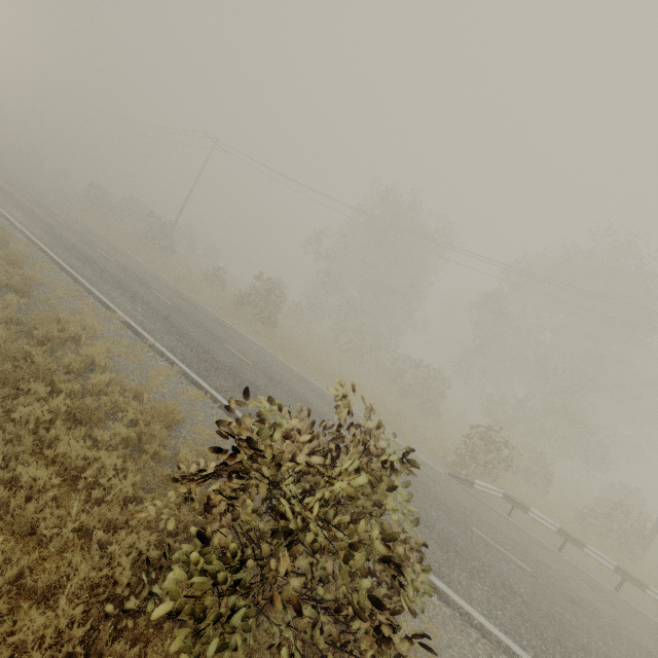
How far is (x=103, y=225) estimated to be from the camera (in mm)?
31016

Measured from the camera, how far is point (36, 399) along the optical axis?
21.4 ft

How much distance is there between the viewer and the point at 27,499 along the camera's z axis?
4730 millimetres

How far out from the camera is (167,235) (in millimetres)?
30938

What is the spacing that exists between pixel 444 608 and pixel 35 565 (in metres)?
7.20

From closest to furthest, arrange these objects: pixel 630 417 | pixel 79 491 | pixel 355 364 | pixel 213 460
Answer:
pixel 79 491, pixel 213 460, pixel 355 364, pixel 630 417

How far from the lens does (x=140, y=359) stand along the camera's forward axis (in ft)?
32.9

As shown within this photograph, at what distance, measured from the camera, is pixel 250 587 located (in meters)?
3.06

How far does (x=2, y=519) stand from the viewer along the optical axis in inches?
177

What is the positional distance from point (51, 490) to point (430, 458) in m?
14.4

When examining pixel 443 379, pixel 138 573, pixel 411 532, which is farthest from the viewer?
pixel 443 379

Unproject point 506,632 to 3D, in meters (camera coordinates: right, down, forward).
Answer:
(3.67, 6.29, 6.81)

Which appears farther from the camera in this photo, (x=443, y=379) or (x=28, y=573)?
(x=443, y=379)

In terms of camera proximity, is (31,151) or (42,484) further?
(31,151)

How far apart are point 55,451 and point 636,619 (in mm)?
16475

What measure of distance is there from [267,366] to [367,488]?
37.8ft

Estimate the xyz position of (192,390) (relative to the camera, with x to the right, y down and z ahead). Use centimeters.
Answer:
(-415, 187, 1003)

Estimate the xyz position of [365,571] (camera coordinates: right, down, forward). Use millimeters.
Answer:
(341, 2262, 3074)

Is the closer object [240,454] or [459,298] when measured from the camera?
[240,454]

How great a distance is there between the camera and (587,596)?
9836 millimetres

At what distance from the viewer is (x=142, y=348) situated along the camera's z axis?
35.5ft

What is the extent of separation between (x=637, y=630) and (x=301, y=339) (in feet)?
70.3
